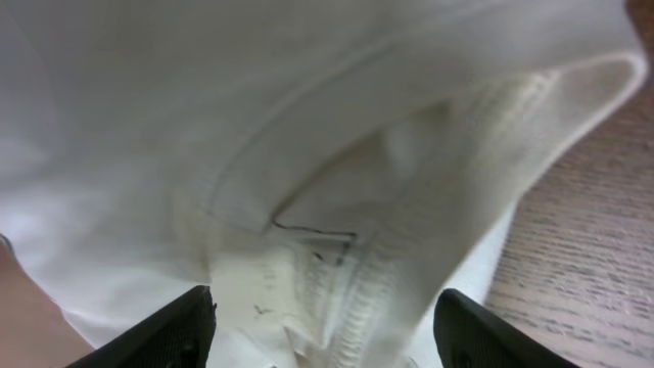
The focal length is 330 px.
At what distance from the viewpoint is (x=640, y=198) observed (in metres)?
0.108

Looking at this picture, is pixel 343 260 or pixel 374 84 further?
pixel 343 260

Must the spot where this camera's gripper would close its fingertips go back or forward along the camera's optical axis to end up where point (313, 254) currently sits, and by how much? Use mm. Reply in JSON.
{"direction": "forward", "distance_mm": 53}

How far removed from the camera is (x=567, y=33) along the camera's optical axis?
0.096m

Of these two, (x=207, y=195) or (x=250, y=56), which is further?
(x=207, y=195)

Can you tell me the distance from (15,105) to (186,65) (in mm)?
116

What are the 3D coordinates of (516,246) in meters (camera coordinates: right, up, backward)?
(0.074, -0.025, -0.126)

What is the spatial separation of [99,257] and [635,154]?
0.261 m

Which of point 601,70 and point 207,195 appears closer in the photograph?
point 601,70

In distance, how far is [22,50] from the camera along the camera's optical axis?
0.521 ft

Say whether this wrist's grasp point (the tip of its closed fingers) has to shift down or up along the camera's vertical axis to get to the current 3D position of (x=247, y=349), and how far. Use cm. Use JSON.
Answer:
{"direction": "down", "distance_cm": 5.9}

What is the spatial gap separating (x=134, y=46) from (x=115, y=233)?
4.25 inches

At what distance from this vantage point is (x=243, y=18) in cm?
12.0

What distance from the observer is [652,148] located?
0.335ft

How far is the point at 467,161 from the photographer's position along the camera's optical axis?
11.6 centimetres

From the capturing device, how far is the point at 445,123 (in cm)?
11.4

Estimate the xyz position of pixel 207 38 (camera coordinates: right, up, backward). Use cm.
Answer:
(-4.5, 5.6, -12.7)

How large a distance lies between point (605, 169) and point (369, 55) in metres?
0.086

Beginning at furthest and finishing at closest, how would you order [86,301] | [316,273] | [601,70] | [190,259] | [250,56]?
[86,301], [190,259], [316,273], [250,56], [601,70]

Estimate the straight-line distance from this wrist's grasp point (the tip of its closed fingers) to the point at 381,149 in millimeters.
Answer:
59

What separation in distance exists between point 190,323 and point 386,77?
94mm

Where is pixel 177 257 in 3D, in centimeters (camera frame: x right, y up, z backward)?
(-8.0, -4.1, -18.0)

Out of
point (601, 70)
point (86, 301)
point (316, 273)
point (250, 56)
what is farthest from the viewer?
point (86, 301)

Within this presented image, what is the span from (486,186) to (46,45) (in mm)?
203

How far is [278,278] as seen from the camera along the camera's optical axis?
0.159 m

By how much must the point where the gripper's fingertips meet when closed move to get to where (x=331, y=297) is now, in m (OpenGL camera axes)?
(0.004, -0.018, -0.058)

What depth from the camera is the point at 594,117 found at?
0.340 ft
